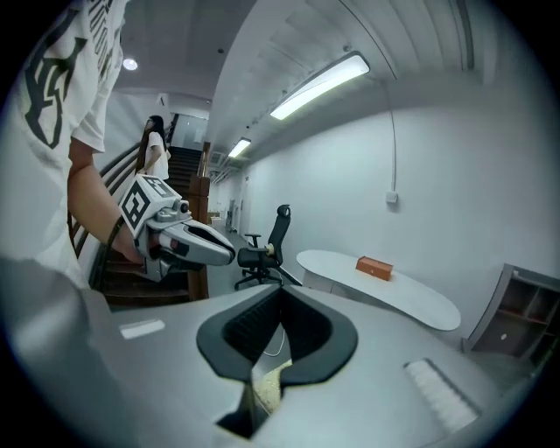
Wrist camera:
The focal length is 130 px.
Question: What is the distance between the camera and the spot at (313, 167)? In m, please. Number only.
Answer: 1.885

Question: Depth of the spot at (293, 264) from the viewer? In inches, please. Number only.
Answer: 86.1

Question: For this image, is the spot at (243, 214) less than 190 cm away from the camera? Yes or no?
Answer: no

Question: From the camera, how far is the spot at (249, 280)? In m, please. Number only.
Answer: 1.915

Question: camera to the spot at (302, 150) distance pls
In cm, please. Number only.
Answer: 210.4

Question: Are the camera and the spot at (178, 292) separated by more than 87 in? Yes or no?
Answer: no

